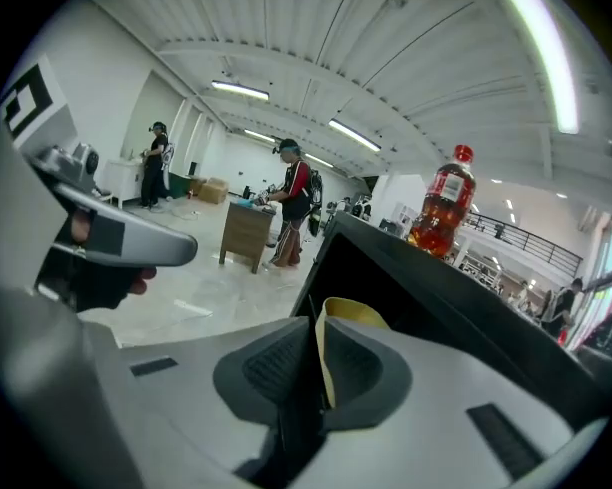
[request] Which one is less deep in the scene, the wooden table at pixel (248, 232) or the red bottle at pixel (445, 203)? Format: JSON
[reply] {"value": "red bottle"}
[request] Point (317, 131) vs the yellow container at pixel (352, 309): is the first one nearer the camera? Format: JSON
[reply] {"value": false}
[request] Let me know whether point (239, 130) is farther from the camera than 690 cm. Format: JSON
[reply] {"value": false}
